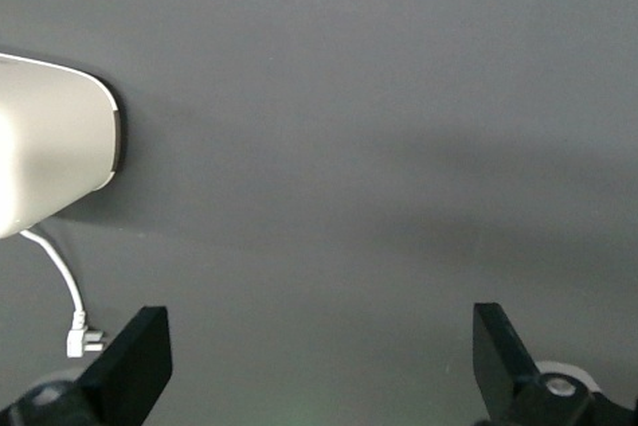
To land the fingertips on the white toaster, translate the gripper 10.3 inches left, 1.5 inches up and 10.0 inches forward.
